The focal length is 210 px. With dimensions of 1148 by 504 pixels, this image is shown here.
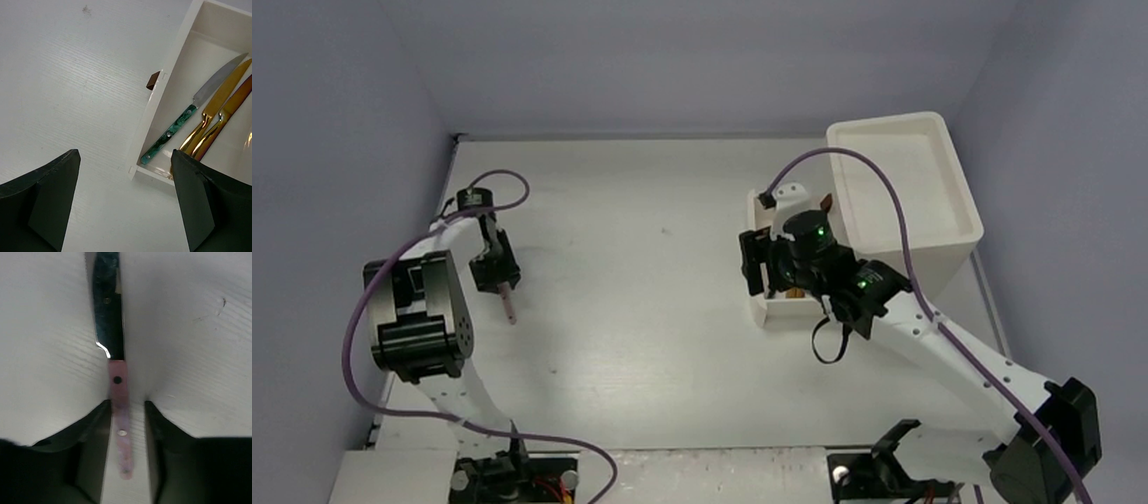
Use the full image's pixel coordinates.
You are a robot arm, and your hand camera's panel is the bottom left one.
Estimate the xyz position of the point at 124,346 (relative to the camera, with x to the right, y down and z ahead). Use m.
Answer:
(-0.001, -0.019, 0.126)

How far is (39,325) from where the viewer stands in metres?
0.13

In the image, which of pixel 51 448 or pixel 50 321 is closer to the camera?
pixel 51 448

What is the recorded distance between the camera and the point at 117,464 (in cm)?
18.5

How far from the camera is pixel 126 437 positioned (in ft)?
0.54

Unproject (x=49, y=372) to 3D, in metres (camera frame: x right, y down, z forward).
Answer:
(-0.052, -0.003, 0.142)

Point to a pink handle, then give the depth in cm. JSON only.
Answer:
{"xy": [117, 378], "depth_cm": 13.7}

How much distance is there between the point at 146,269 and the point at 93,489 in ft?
0.36

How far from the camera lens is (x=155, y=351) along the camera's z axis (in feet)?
0.42

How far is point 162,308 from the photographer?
0.380 feet

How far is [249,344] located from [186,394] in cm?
5.1

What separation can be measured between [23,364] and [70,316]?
0.161 ft

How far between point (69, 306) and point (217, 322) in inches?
3.39

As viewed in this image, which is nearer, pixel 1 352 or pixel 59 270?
pixel 59 270

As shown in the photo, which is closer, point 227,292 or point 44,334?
point 227,292

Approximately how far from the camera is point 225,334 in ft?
0.39

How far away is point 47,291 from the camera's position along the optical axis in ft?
0.38

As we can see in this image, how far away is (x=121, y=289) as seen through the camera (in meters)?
0.11
